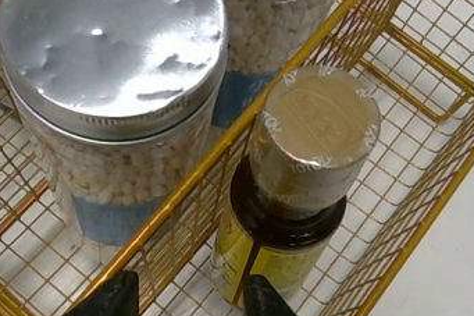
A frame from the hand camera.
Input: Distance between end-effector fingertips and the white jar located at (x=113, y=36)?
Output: Approximately 0.067 m.
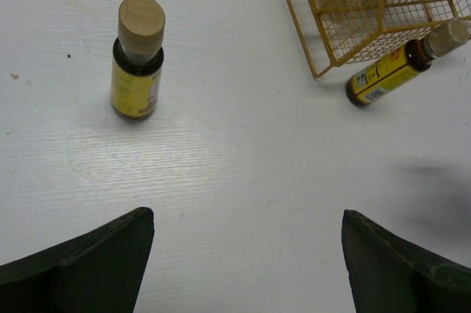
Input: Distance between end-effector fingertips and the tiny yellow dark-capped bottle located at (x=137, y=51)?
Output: Approximately 0.146 m.
